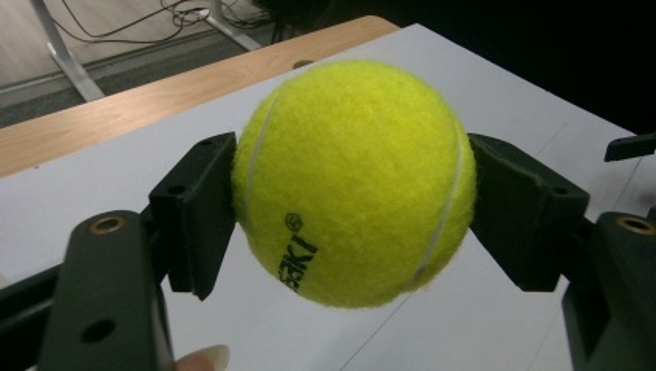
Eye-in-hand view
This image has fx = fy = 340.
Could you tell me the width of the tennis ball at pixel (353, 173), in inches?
2.1in

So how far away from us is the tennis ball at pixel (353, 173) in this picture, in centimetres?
6.1cm

